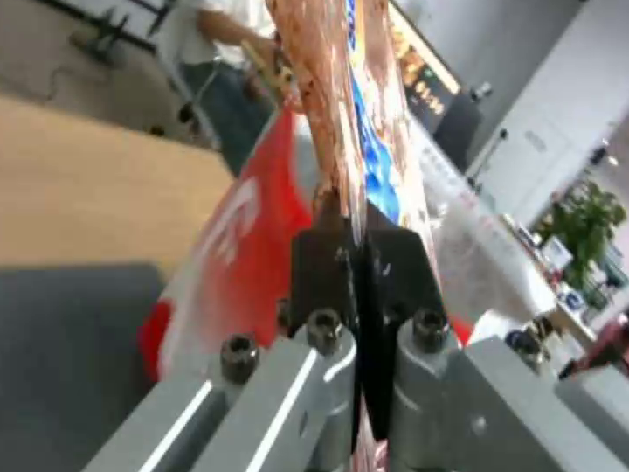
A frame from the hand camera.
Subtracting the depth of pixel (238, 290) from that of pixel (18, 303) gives eleven centimetres.
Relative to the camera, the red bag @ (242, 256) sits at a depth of twenty-nine centimetres.
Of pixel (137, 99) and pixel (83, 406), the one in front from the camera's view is pixel (83, 406).
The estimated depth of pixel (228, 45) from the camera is one hundred eighty-eight centimetres.
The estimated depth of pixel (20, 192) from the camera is fifty centimetres.
